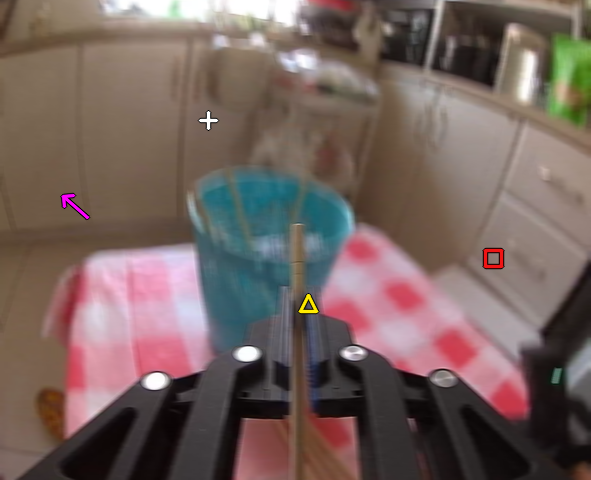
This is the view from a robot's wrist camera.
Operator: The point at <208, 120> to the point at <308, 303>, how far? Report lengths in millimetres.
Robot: ~955 mm
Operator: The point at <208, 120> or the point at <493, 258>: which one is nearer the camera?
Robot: the point at <493, 258>
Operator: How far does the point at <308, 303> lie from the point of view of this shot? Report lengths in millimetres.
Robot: ~110 mm
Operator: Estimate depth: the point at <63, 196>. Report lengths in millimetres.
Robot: ~815 mm
